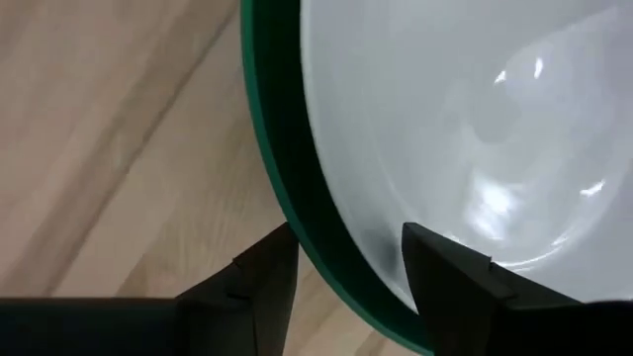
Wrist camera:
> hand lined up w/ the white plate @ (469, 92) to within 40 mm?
no
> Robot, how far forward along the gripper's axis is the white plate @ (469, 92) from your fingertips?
Around 68 mm forward.
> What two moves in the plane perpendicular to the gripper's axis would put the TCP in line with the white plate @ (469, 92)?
Go 64 mm right and 43 mm up.
